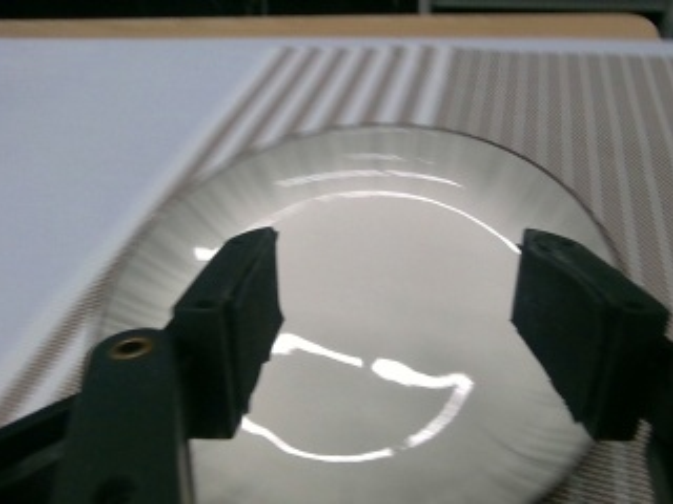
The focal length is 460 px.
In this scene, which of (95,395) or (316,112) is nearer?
(95,395)

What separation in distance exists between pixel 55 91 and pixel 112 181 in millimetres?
158

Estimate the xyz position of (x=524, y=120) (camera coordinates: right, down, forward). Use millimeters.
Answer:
(107, -75, 253)

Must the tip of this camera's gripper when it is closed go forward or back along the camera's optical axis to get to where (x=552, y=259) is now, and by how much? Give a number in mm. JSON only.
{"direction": "back", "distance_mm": 28}

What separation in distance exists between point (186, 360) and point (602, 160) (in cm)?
22.6

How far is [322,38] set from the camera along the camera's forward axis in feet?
1.197

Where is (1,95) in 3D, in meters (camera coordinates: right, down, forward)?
(-0.269, -0.126, 0.380)

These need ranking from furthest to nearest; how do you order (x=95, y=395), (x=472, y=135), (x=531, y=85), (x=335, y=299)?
1. (x=531, y=85)
2. (x=472, y=135)
3. (x=335, y=299)
4. (x=95, y=395)

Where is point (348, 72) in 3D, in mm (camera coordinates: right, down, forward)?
(9, -126, 320)

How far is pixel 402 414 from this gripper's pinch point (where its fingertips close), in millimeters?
62

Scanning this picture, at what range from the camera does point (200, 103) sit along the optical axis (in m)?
0.322

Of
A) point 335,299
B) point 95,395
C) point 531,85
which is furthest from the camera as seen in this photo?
point 531,85

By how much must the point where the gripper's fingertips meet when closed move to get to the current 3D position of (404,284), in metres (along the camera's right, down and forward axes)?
(0.014, 0.007, 0.077)

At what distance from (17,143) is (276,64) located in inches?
7.38

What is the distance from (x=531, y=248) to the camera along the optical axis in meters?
0.089

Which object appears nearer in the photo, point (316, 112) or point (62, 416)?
point (62, 416)

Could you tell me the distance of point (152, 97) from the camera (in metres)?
0.340

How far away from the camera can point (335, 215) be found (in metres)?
0.223

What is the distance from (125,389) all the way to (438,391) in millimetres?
116

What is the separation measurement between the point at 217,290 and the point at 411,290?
12.0 cm

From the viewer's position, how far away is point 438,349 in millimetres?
166

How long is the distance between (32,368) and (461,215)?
7.62 inches

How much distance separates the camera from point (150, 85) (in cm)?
35.5

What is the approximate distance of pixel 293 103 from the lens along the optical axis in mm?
302

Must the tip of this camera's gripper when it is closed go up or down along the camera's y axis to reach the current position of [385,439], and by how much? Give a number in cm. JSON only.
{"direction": "down", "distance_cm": 5.4}

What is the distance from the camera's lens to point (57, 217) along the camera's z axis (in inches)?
10.21

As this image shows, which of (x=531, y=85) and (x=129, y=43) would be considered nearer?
(x=531, y=85)
